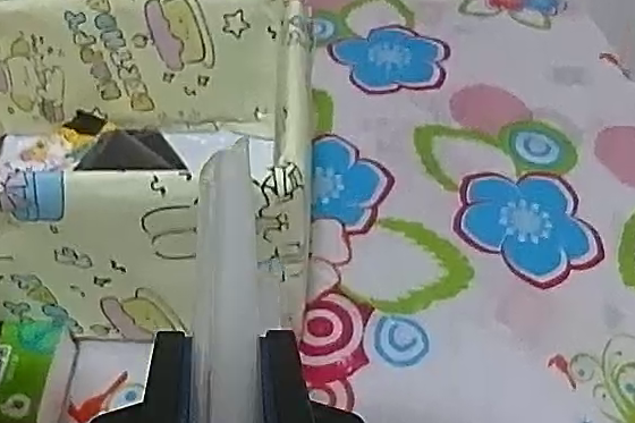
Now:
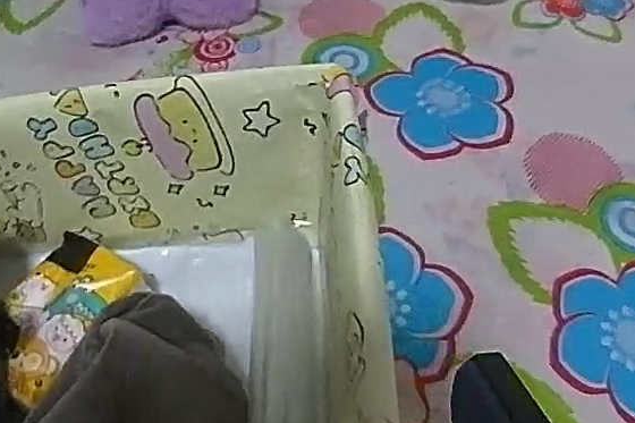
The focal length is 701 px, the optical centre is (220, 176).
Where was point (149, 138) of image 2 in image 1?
[153, 33]
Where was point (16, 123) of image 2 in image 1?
[56, 14]
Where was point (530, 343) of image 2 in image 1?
[438, 215]
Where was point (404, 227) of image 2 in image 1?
[345, 134]
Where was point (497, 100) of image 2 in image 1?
[435, 60]
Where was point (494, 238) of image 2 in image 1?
[418, 147]
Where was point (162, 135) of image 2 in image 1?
[163, 31]
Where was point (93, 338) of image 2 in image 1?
[97, 146]
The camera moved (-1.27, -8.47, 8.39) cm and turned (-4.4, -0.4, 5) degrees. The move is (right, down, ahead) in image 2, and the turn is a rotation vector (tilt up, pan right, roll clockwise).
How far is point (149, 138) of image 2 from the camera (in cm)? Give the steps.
In image 1: (153, 33)
Lens distortion: small
With the camera's turn undone = (153, 33) rotated by (4.4, 0.4, -5) degrees = (142, -18)
Disparity in y = -18 - 138 = -156 px
Pixels from centre = -18 - 176 = -194 px
Depth = (focal length * move down - pixels from centre * move ahead) / disparity = (701 * (-8.47) - (-194) * 8.39) / (-156) = (-5937.47 - (-1627.66)) / (-156) = -4309.81 / (-156) = 27.6 cm
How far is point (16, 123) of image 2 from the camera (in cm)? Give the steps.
In image 1: (56, 14)
Lens distortion: too large to triangulate
Depth ~ 26.8 cm
